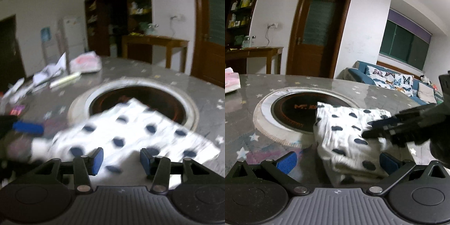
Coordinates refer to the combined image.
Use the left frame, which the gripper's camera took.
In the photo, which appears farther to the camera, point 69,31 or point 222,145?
point 69,31

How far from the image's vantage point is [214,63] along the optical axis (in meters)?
1.51

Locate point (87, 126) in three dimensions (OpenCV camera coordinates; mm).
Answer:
(-40, 21, 199)

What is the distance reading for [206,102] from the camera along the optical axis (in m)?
0.29

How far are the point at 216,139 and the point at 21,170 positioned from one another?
1.192ft

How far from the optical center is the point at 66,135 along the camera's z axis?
0.579 feet

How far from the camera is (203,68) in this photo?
1710 mm

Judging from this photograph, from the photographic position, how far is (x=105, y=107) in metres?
0.31

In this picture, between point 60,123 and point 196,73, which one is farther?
point 196,73

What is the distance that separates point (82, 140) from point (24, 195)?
13.1 cm

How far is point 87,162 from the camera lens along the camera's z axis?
0.09m

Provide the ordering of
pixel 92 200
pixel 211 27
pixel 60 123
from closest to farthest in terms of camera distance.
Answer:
pixel 92 200
pixel 60 123
pixel 211 27

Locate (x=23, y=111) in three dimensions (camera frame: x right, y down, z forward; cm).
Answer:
(-27.4, -0.8, 32.2)

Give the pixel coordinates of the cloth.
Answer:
(132,131)

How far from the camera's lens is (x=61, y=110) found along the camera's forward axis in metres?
0.31

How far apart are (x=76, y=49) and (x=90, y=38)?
0.73 metres

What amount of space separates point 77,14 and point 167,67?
3.17 metres

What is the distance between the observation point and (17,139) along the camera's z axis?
0.740 feet
